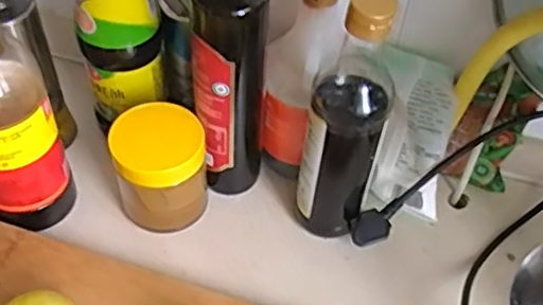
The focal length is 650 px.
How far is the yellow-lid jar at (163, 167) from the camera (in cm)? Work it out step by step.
Endpoints: (157, 102), (157, 232)
Real size: about 11.6 cm
Size in pixels = 232 - 102 = 130 px
Distance = focal length * real size / size in pixels = 650 * 11.6 / 130 = 58.0 cm
